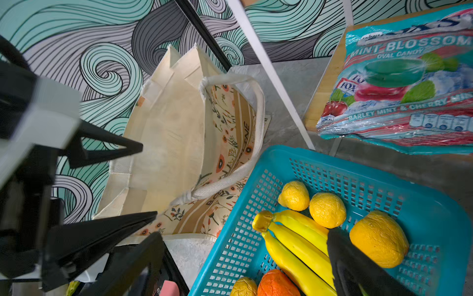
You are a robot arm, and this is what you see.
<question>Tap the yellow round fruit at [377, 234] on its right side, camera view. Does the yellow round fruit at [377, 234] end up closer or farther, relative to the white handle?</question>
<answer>Closer.</answer>
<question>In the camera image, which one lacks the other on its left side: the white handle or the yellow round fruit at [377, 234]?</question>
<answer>The white handle.</answer>
